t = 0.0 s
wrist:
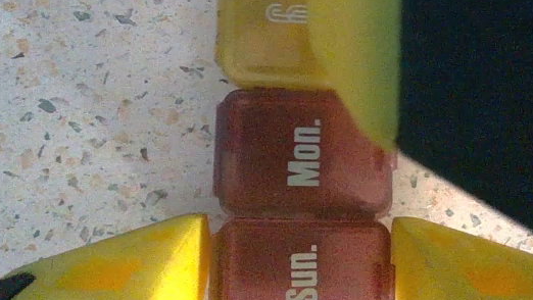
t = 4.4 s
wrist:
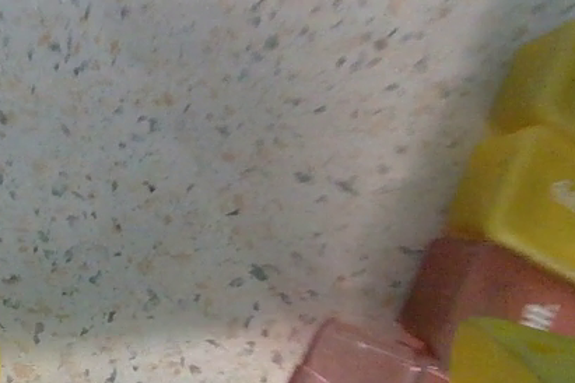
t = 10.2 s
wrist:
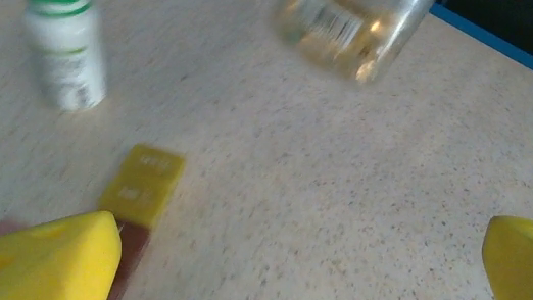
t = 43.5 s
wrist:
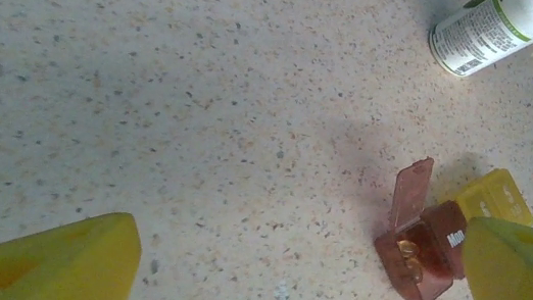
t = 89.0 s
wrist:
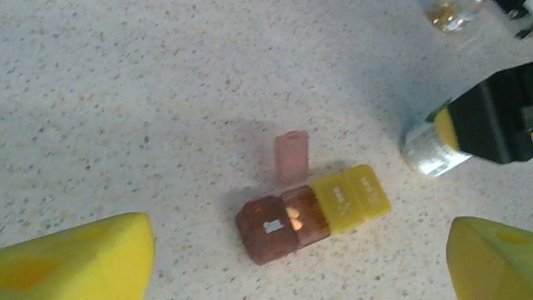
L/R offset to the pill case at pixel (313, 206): right: 1.0 cm
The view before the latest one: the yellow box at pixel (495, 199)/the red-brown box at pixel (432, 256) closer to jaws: the red-brown box
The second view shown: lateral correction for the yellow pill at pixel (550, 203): right
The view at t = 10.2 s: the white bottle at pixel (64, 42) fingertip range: 25.9 cm
